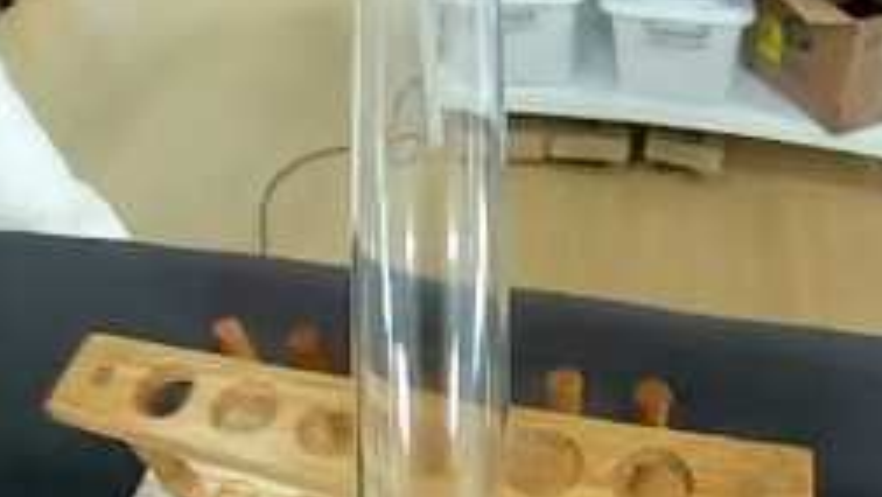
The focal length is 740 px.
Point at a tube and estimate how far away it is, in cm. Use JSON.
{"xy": [425, 47], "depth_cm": 10.4}
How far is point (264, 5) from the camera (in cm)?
240.9
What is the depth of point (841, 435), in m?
0.284
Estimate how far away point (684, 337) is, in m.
0.325
